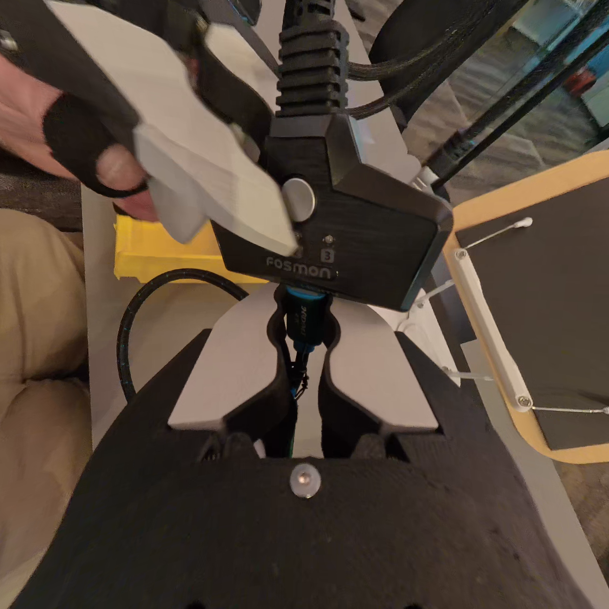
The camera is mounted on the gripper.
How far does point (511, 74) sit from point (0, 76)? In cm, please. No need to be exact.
580

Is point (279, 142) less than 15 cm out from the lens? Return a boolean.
true

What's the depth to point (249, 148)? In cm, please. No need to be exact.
12

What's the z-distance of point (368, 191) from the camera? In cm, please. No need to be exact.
8

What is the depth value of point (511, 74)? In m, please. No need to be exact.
3.72

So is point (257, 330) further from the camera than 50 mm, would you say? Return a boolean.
true

